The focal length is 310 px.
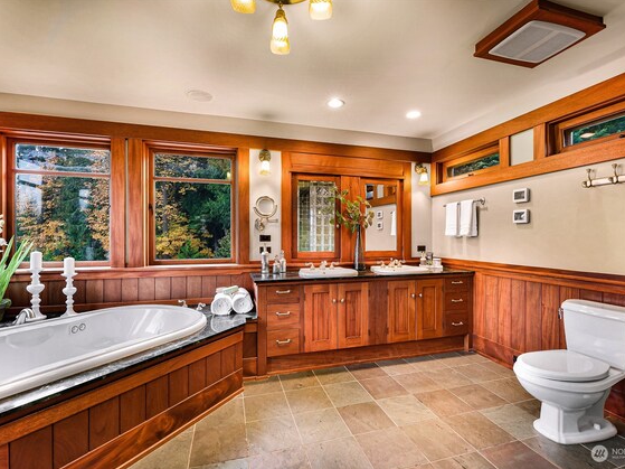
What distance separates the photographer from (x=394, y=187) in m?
3.87

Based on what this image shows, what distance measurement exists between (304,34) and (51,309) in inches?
121

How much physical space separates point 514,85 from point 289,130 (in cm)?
212

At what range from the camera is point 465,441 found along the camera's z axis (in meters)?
1.85

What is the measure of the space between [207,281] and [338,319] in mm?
1373

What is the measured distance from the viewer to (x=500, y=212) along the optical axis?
301cm

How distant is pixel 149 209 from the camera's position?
10.2 ft

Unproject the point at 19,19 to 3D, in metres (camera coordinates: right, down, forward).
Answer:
(-1.66, -1.22, 1.76)

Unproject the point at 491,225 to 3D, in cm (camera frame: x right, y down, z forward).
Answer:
(183, -9, 312)

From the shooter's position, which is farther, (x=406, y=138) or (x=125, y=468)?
(x=406, y=138)

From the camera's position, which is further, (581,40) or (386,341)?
(386,341)

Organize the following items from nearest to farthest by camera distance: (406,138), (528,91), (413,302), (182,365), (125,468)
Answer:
(125,468)
(182,365)
(528,91)
(413,302)
(406,138)

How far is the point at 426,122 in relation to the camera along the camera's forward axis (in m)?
3.33

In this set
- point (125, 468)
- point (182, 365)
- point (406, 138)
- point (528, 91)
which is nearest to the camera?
point (125, 468)

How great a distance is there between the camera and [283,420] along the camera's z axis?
209cm

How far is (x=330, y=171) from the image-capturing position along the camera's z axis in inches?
140

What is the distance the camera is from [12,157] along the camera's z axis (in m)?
2.83

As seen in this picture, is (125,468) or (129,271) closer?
(125,468)

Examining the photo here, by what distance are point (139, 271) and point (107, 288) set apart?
0.30m

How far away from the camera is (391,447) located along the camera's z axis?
1820 mm

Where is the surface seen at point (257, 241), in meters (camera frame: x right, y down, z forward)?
(-0.59, 0.07, 3.31)

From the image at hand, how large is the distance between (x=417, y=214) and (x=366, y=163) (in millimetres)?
939

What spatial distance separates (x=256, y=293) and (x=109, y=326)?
4.02 ft
